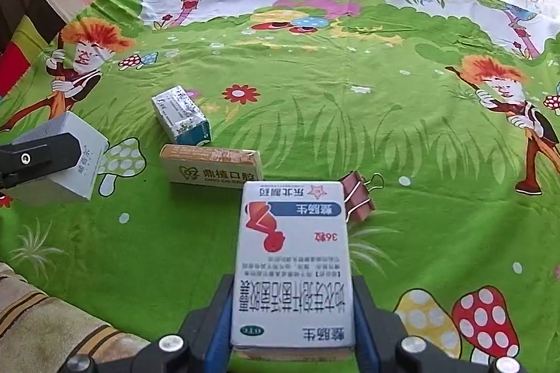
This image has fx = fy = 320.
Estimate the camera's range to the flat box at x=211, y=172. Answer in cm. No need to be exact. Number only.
24

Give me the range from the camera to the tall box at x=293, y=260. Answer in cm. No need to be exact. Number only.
11

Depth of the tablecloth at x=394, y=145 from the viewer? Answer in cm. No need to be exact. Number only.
28

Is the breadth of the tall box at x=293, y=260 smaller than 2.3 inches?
Yes

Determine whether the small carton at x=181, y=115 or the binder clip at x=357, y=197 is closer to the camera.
binder clip

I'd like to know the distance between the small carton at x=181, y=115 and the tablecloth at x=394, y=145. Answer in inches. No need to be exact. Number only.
8

